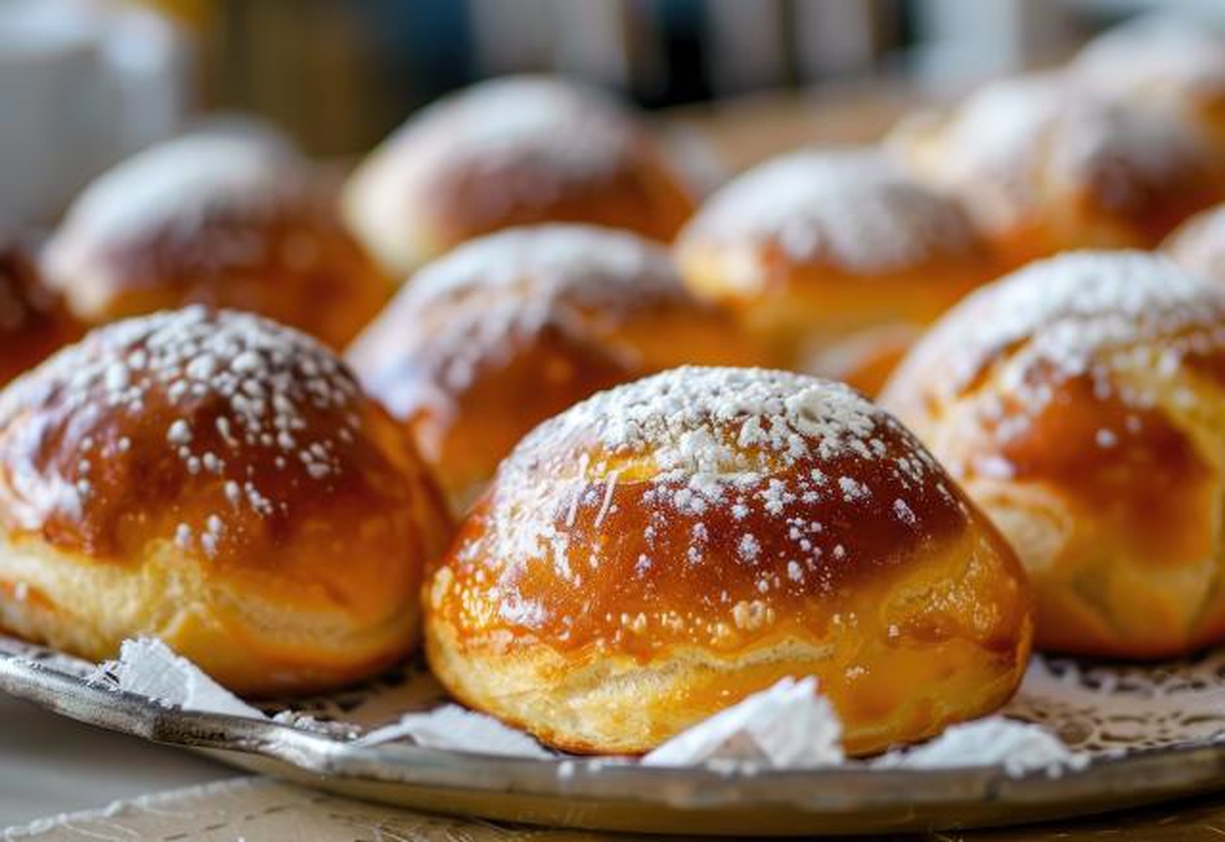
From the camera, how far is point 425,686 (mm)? 430mm.
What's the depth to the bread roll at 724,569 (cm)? 38.5cm.
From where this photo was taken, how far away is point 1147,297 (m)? 0.456m.
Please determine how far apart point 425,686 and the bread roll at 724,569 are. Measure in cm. 7.0cm.
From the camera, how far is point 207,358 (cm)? 43.4cm.
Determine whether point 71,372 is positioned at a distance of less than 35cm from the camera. No.
